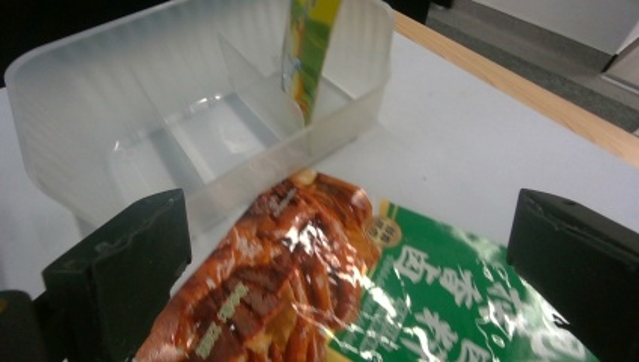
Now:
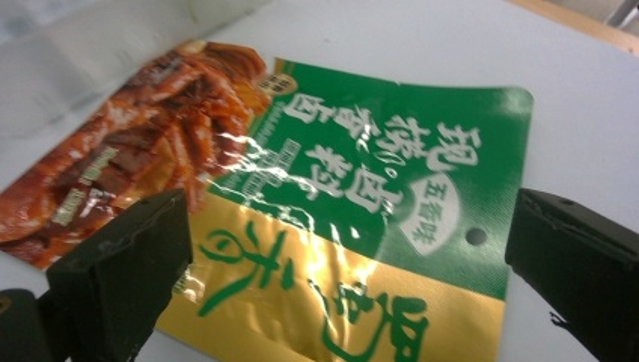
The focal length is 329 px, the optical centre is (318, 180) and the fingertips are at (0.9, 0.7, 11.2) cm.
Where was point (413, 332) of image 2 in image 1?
out of view
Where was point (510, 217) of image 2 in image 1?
out of view
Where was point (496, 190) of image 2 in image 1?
out of view
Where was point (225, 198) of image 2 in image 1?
[344, 356]
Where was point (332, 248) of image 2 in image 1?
out of view
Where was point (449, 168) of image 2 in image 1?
[554, 356]
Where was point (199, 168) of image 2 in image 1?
[320, 319]
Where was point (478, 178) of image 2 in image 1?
out of view
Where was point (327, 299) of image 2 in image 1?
out of view
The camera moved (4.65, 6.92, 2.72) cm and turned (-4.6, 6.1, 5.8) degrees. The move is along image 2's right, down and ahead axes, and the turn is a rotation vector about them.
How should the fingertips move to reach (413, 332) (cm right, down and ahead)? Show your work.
In image 1: out of view, so can't triangulate
Depth ≈ 12.4 cm
Right of the camera = (x - centre x) · depth / focal length = (413 - 318) · 12.4 / 329 = 3.6 cm
Down from the camera = (y - centre y) · depth / focal length = (332 - 180) · 12.4 / 329 = 5.7 cm
Offset = (right, down, depth) - fingertips = (3.6, 5.7, 12.4) - (0.9, 0.7, 11.2) = (2.7, 5.0, 1.2) cm
If I closed now, would that point be between the fingertips? no
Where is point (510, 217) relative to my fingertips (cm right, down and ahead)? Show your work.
In image 1: out of view, so can't triangulate
Depth ≈ 14.1 cm
Right of the camera = (x - centre x) · depth / focal length = (510 - 318) · 14.1 / 329 = 8.2 cm
Down from the camera = (y - centre y) · depth / focal length = (217 - 180) · 14.1 / 329 = 1.6 cm
Offset = (right, down, depth) - fingertips = (8.2, 1.6, 14.1) - (0.9, 0.7, 11.2) = (7.3, 0.9, 2.9) cm
If I closed now, would that point be between the fingertips? no
